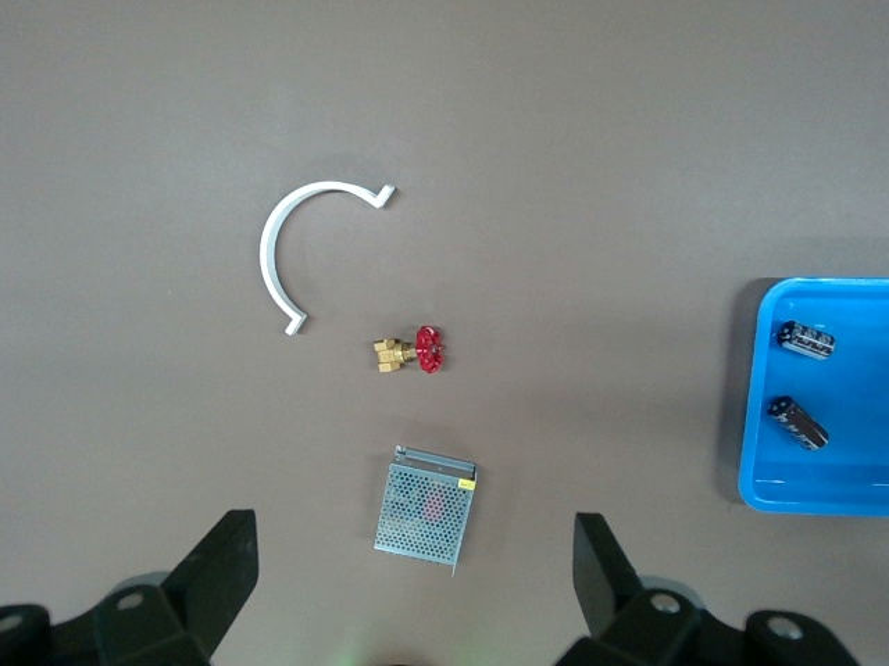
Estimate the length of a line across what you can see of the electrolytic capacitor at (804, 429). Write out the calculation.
True size: about 7.0 cm
Endpoints: (773, 399), (822, 446)
Size in pixels = sqrt((822 - 773)^2 + (446 - 399)^2) = 68 px
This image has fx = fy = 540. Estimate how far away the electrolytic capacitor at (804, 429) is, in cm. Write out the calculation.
Depth = focal length * true size / size in pixels = 540 * 7.0 / 68 = 55.6 cm
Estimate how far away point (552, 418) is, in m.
0.628
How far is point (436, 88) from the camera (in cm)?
57.1
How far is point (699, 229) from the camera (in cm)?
58.2
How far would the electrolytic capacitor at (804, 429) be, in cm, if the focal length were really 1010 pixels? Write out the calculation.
Depth = focal length * true size / size in pixels = 1010 * 7.0 / 68 = 104.0 cm
